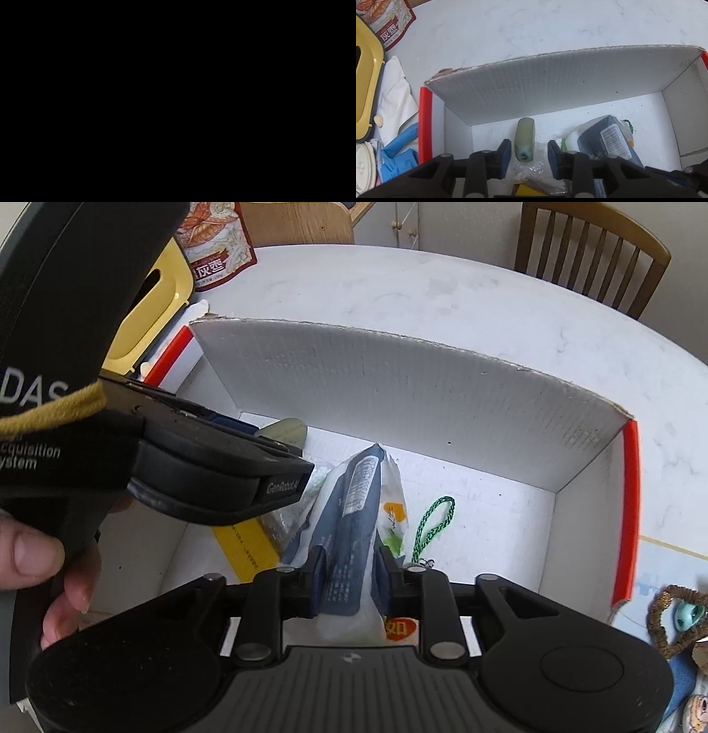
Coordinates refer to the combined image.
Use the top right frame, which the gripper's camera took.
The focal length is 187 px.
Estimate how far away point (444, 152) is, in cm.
12.1
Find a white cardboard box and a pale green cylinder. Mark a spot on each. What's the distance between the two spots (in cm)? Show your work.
White cardboard box: pixel (559, 80), depth ~ 15.4 cm
Pale green cylinder: pixel (525, 140), depth ~ 16.0 cm
Difference in the image plane ~ 5.9 cm
Depth difference = 16.0 - 15.4 = 0.6 cm
Total distance = sqrt(difference in the image plane**2 + depth difference**2) = sqrt(5.9**2 + 0.6**2) = 5.9 cm
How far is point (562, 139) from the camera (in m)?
0.190
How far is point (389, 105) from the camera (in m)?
0.221
